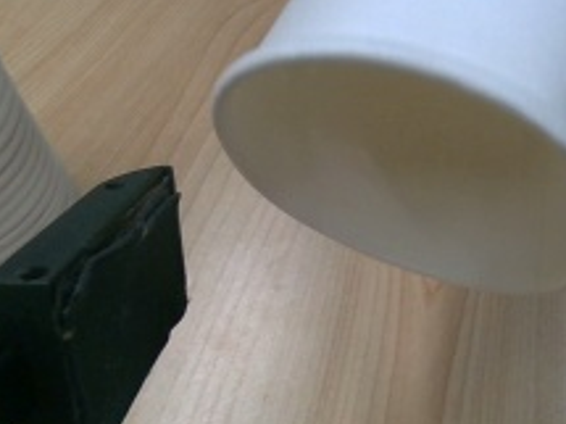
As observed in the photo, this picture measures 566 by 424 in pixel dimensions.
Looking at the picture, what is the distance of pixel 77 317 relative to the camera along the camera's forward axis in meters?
0.075

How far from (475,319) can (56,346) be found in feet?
0.519

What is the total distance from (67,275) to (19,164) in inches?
5.68

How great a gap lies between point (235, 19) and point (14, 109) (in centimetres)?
15.4

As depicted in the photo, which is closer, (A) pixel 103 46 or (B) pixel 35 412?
(B) pixel 35 412

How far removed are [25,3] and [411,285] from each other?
0.902 ft

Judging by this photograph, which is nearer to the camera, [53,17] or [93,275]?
[93,275]

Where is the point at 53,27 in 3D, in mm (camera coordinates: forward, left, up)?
(328, 121, 99)

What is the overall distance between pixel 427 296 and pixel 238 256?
0.241 ft

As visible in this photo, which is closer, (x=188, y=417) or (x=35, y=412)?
(x=35, y=412)

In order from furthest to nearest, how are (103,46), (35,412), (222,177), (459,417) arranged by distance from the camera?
(103,46) → (222,177) → (459,417) → (35,412)

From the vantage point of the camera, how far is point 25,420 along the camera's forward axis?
0.251 ft

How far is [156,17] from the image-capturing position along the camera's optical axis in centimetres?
32.8

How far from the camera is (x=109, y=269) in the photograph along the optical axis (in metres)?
0.082

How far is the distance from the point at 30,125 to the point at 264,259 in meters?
0.094

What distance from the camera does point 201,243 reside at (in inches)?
9.05

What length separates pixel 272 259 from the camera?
0.728 ft

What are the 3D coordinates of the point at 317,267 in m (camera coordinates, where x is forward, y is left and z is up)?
(0.218, -0.014, -0.021)

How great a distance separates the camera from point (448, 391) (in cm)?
18.3

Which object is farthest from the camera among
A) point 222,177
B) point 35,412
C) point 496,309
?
point 222,177

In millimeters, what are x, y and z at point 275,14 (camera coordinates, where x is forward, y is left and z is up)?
(324, 3, 111)

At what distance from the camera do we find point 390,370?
0.622ft

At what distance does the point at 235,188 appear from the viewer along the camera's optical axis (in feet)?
0.807
